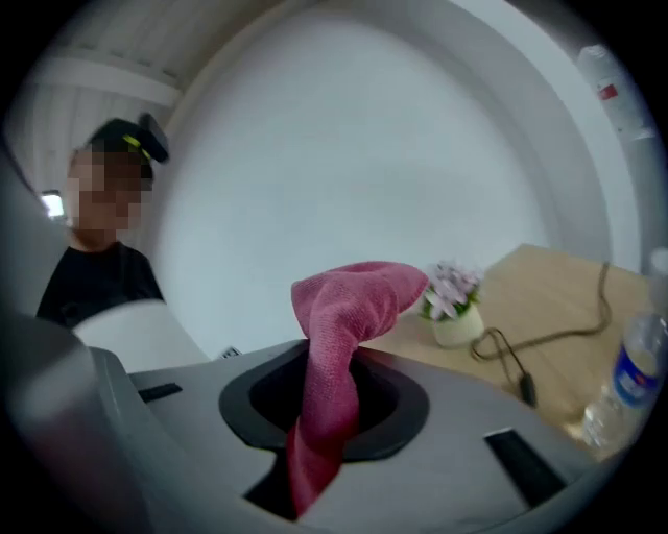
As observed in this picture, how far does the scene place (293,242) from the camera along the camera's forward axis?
0.614 meters

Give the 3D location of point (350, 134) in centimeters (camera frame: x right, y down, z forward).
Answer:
(8.3, -50.7, 50.5)

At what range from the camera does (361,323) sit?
0.089 meters

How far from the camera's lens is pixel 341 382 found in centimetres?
7.5

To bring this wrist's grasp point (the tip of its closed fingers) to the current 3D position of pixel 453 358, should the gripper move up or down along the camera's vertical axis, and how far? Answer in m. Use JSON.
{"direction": "down", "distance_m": 0.166}

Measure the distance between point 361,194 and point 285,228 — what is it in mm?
325

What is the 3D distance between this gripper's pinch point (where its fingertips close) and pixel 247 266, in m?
0.677

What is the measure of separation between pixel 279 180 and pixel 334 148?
0.856 ft

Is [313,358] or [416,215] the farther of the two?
[416,215]

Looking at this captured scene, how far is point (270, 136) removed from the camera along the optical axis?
584mm

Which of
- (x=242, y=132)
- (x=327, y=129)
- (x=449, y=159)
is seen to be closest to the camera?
(x=449, y=159)

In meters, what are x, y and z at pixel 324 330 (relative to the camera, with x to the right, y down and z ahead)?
(-0.003, 0.037, 0.084)

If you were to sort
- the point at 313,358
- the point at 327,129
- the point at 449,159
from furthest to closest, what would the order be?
the point at 327,129, the point at 449,159, the point at 313,358

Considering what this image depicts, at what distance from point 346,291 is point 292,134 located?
76.7cm

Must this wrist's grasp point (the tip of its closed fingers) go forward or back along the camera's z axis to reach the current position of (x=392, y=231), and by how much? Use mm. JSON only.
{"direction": "forward", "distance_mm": 425}

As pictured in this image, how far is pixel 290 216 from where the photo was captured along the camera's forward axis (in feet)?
1.983

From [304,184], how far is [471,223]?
0.645m

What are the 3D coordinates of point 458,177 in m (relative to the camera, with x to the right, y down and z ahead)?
(0.459, -0.306, 0.419)

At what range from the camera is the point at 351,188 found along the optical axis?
0.542 meters

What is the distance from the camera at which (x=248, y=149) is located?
0.617 meters

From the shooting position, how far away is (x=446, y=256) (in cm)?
49.1

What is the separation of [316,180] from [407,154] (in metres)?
0.353

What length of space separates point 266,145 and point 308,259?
1.866ft

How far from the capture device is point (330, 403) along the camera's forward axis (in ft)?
0.230

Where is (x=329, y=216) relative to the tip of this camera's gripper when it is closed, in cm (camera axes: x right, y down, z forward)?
(0.8, -23.2, 46.6)

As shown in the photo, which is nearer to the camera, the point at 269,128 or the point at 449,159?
the point at 449,159

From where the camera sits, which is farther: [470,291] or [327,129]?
[327,129]
